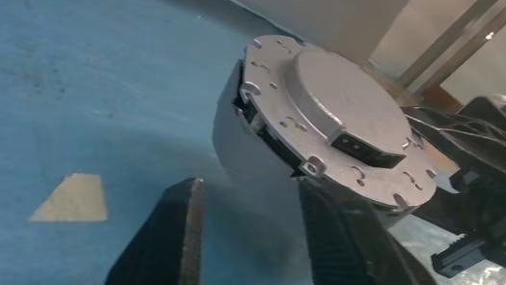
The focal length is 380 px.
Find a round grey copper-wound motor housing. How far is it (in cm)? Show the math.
Position in the image: (300, 112)
Edges: (219, 100), (434, 184)
Size in pixels = sqrt((434 - 219)**2 + (184 - 100)**2) = 231 px
True size ~ 9.8 cm
Depth = focal length * true size / size in pixels = 380 * 9.8 / 231 = 16.1 cm
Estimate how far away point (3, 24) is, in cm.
20.7
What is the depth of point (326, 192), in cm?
9.0
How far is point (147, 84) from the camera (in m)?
0.253
